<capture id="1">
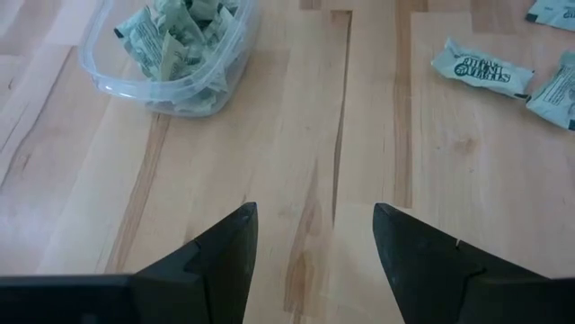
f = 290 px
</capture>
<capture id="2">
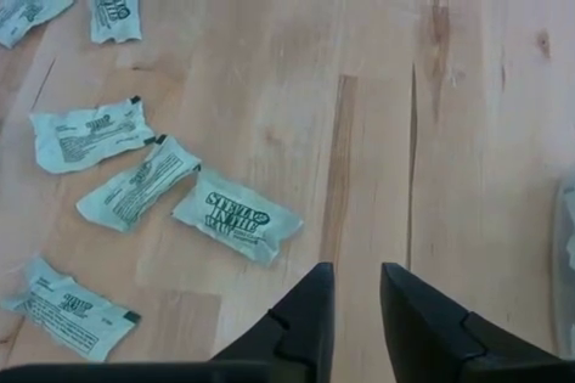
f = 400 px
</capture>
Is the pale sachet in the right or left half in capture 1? right
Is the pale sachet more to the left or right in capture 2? left
